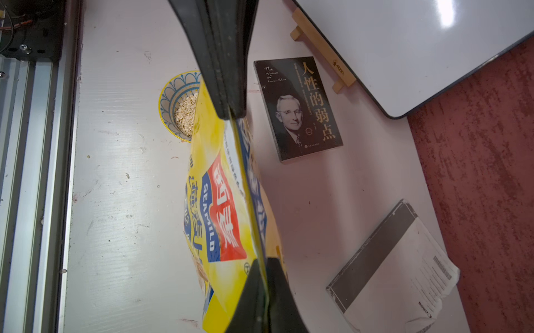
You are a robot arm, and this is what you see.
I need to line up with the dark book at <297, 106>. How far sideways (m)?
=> 0.068 to the right
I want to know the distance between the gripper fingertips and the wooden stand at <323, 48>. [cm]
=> 43.1
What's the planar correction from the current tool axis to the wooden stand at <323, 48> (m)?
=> 0.123 to the right, 0.113 up
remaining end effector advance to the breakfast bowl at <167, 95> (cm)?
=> 24.7
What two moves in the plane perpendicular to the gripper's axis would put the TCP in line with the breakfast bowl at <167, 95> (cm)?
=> 15.6 to the left, 4.4 up
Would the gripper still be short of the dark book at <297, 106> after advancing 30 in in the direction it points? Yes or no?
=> no
